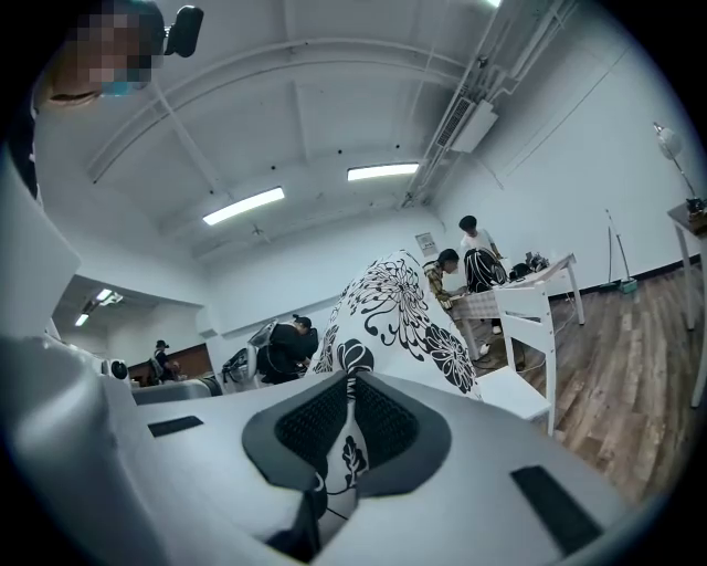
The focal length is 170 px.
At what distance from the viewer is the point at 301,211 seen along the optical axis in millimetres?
3083

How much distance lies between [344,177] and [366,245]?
55.99 inches

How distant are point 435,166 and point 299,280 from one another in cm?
353.3

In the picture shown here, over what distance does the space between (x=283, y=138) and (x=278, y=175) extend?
59.2 cm

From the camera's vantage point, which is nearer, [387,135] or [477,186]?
[387,135]

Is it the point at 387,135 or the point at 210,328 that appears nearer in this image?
the point at 387,135

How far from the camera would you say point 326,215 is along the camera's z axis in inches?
127.16

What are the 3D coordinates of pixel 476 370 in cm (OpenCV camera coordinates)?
(123.6, 85.6, 134.5)

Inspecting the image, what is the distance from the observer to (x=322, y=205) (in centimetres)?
313.5

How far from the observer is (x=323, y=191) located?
2.848 metres

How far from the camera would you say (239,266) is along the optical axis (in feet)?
9.955

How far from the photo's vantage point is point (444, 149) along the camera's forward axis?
2.288 metres

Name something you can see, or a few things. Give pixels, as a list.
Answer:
- cushion (397, 314)
- chair (528, 347)

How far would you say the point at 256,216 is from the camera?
8.902 ft

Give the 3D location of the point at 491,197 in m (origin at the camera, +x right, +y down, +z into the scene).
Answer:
(2.498, -1.619, 2.309)

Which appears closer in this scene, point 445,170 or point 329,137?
point 329,137

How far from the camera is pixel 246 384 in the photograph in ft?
7.240

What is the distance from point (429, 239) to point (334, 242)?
2.227m
